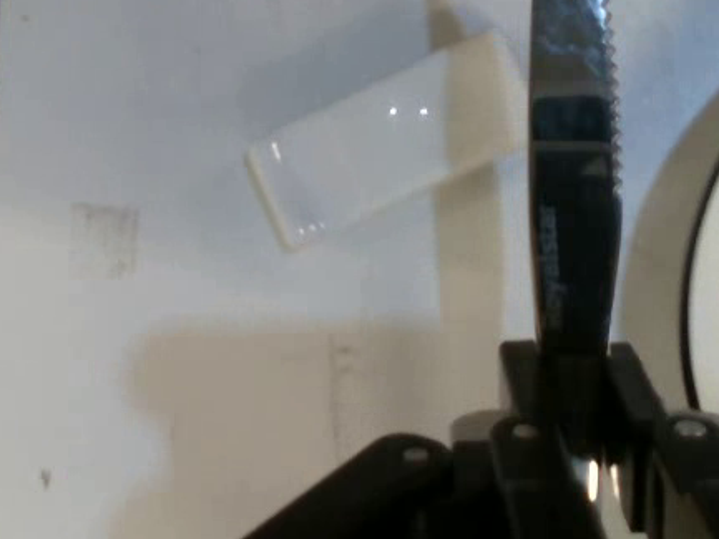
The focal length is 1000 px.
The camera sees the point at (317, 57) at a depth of 27 centimetres.
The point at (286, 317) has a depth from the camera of 28 centimetres.
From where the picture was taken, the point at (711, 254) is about 23 centimetres away.
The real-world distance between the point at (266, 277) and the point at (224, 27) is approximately 7 centimetres.
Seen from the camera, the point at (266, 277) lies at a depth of 28 centimetres.
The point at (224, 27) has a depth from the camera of 28 centimetres.
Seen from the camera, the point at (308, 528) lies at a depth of 12 centimetres.
